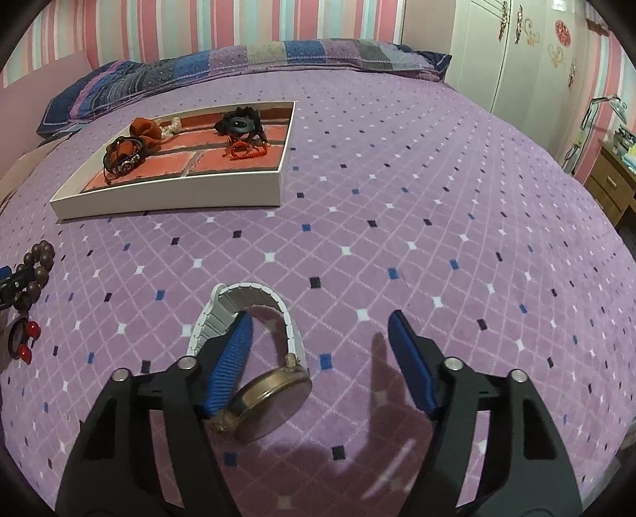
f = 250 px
1. Which is closest to the camera between the surface at (217, 374) and the surface at (523, 183)?
the surface at (217, 374)
2. Which is closest to the camera between the surface at (243, 91) and the gold case near (273, 399)?
the gold case near (273, 399)
3. Which is closest to the camera between the surface at (502, 206) and the surface at (211, 155)?
the surface at (502, 206)
4. Which is closest to the camera between the surface at (133, 371) and the surface at (528, 275)?
the surface at (133, 371)
